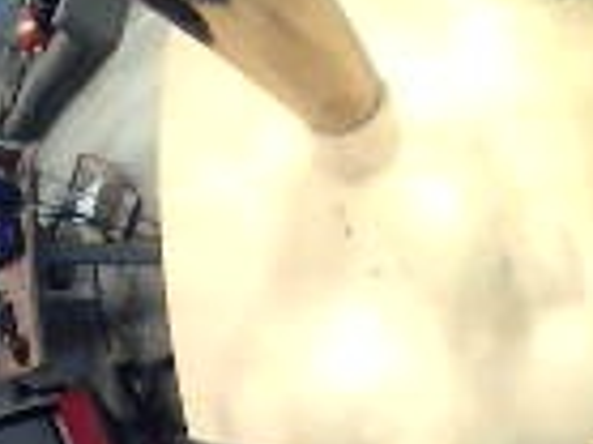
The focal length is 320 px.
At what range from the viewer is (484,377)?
25.3 cm

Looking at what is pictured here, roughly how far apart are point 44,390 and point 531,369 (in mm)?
1858

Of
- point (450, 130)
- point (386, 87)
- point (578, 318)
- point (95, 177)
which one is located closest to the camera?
point (578, 318)

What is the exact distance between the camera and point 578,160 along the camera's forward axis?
24.0cm

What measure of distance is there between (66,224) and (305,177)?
6.932 feet

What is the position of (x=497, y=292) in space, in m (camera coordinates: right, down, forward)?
(0.190, 0.062, 0.262)

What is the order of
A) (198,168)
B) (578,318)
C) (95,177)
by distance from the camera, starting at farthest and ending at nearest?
(95,177) → (198,168) → (578,318)

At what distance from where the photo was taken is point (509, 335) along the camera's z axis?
24.9 cm

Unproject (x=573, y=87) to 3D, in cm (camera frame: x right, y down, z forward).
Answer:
(27.7, -15.4, 24.8)

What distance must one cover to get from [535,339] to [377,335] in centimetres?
16.0

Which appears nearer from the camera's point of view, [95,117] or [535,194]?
[535,194]

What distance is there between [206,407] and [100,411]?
1.02m

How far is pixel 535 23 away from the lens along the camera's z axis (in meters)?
0.27

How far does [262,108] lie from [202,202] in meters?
0.16

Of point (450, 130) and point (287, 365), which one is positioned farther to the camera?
point (287, 365)

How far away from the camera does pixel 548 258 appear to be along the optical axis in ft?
0.80

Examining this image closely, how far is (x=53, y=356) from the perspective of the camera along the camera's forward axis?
1.64 m

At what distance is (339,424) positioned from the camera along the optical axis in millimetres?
317

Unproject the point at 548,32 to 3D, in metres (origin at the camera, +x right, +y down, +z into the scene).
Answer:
(0.267, -0.227, 0.266)

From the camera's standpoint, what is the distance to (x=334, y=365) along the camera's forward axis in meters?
0.33

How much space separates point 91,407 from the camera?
101.3 cm

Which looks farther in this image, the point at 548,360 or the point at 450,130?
the point at 450,130

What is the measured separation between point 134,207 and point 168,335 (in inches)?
30.45
